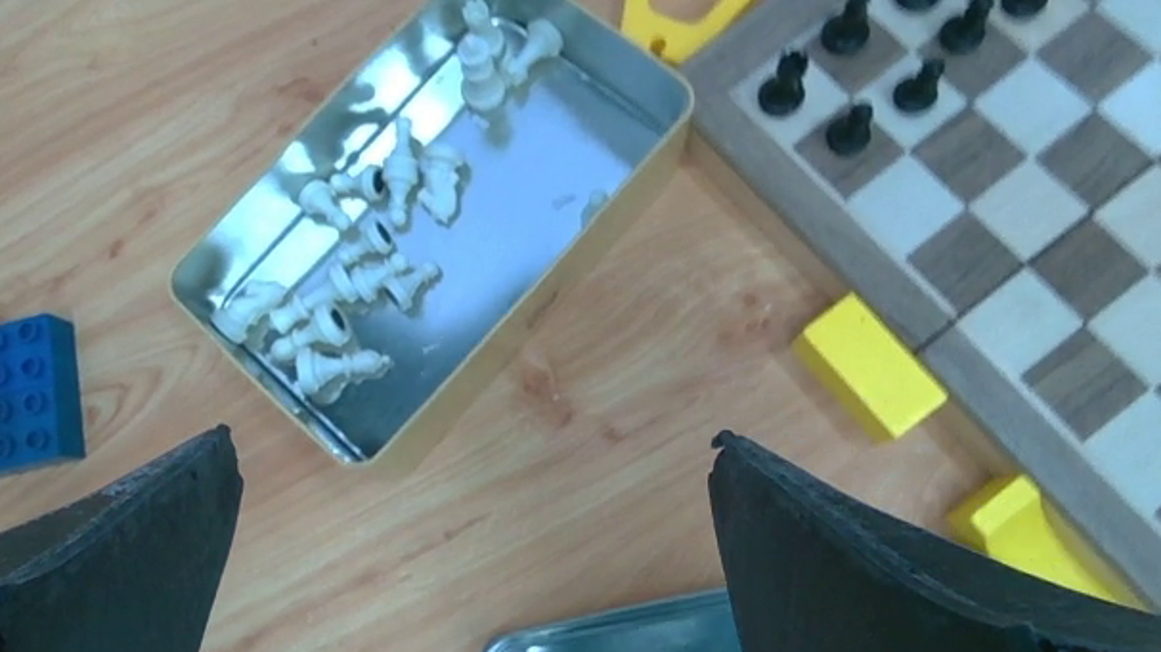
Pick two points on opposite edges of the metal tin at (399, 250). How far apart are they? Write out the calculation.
Physical size ≈ 19.9 cm
Opposite edges: (268, 395), (605, 24)
Size in pixels = √((605 - 268)² + (395 - 24)²) = 501 px
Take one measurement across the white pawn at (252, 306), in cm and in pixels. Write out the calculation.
Physical size ≈ 3.0 cm
Opposite edges: (224, 335), (276, 284)
Size in pixels = √((276 - 224)² + (335 - 284)²) = 73 px
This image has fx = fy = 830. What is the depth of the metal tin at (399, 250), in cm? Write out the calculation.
Distance from the camera = focal length × physical size / size in pixels = 830 × 19.9 / 501 = 33.0 cm
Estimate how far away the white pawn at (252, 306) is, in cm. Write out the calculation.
Distance from the camera = focal length × physical size / size in pixels = 830 × 3.0 / 73 = 34.1 cm
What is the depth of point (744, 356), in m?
0.329
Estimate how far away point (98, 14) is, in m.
0.413
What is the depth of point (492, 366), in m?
0.322
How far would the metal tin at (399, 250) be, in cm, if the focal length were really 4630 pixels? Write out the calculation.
Distance from the camera = focal length × physical size / size in pixels = 4630 × 19.9 / 501 = 183.9 cm
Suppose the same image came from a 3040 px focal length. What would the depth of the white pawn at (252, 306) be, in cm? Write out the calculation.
Distance from the camera = focal length × physical size / size in pixels = 3040 × 3.0 / 73 = 124.9 cm
